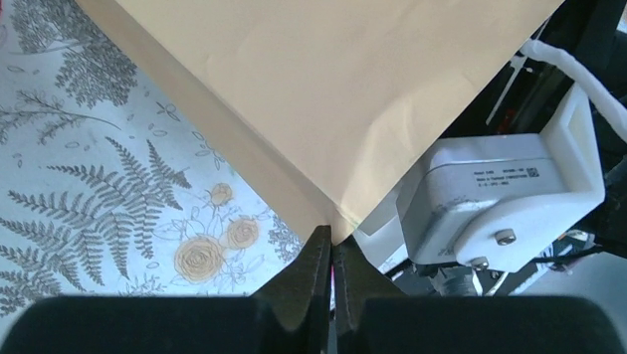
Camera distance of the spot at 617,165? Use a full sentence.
The camera sees the spot at 617,165 at a depth of 159 mm.
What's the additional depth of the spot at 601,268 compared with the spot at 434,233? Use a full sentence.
The extra depth of the spot at 601,268 over the spot at 434,233 is 462 mm.
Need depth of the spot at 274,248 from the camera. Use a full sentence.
Relative to the camera, the spot at 274,248 sits at a depth of 391 mm.
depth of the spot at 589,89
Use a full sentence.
The z-distance from the camera to the spot at 589,89 is 127 mm.
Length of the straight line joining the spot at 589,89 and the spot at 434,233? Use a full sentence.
The direct distance between the spot at 589,89 and the spot at 434,233 works out to 67 mm.
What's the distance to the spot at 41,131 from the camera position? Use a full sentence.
The camera sees the spot at 41,131 at a depth of 311 mm.
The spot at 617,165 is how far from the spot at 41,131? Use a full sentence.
From the spot at 41,131 to the spot at 617,165 it is 346 mm.
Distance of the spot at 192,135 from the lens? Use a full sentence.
In camera coordinates, the spot at 192,135 has a depth of 350 mm.
